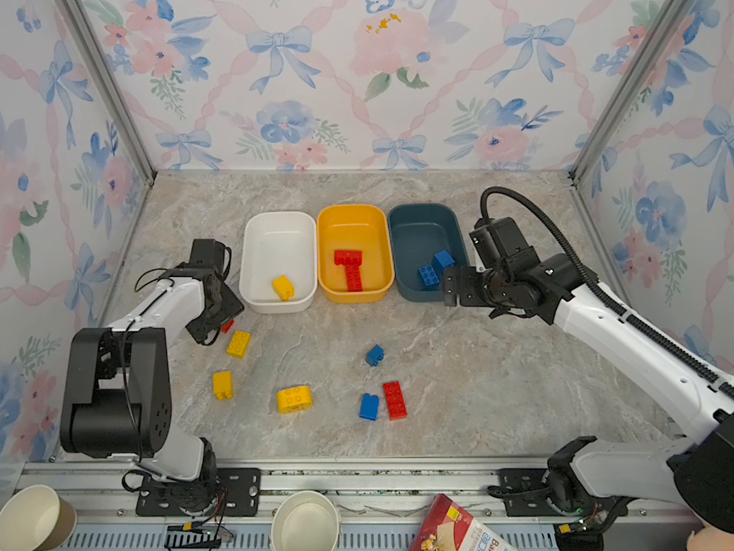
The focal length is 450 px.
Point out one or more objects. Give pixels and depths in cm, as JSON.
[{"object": "large yellow lego brick", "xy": [294, 399], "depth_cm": 82.0}, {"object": "red lego brick", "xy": [342, 257], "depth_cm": 103.3}, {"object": "yellow lego brick", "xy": [222, 382], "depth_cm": 85.7}, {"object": "blue lego brick", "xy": [369, 410], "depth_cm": 83.6}, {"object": "small blue lego brick", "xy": [376, 353], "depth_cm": 89.3}]
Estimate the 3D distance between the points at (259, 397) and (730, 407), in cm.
69.7
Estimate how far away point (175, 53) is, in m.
0.997
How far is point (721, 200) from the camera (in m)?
0.809
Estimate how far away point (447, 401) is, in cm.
85.7
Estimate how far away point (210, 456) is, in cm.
68.4
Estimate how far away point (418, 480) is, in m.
0.780
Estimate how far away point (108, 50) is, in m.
0.984
